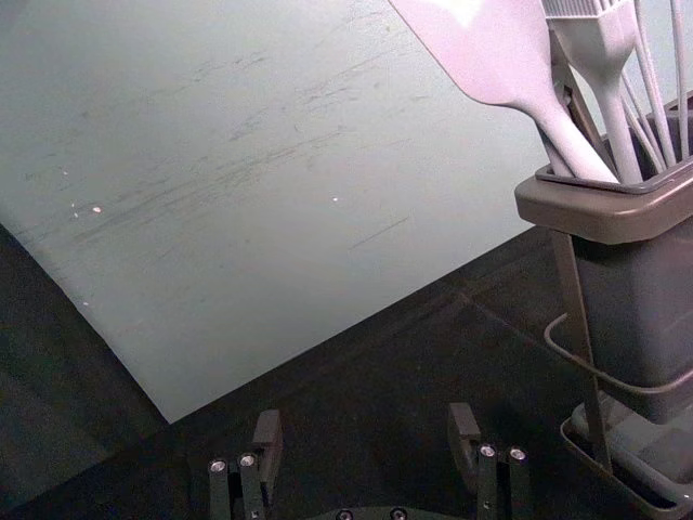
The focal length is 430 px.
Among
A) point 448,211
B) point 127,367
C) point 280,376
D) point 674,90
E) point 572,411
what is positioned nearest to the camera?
point 572,411

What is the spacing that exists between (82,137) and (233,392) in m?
0.400

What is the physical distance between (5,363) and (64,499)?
9.55 inches

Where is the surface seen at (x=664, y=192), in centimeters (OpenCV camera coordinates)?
(10.3, -2.0, 13.8)

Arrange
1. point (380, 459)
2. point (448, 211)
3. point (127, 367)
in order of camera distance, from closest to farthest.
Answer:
point (380, 459) → point (127, 367) → point (448, 211)

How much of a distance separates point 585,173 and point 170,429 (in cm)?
41.3

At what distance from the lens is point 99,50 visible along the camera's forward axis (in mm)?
537

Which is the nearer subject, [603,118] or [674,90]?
[603,118]

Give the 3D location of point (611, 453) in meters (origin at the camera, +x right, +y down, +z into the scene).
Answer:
(0.138, 0.105, 0.221)

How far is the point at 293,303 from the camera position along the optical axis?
2.396ft

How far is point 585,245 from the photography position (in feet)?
0.530

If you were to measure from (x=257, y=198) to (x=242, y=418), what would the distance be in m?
0.361

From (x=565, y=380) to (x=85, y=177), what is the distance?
24.07 inches

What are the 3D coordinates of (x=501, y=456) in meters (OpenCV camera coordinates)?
(0.052, 0.068, 0.142)

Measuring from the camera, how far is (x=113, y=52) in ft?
1.781

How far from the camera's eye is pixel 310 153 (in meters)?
0.664

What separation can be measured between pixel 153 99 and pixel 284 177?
208mm

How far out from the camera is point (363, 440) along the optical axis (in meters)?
0.309

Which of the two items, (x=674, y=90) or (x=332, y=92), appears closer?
(x=332, y=92)

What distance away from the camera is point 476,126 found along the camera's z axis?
2.441 ft

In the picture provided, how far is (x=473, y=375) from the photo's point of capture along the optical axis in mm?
321

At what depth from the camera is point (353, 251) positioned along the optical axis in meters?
0.738

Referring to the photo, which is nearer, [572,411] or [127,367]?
[572,411]
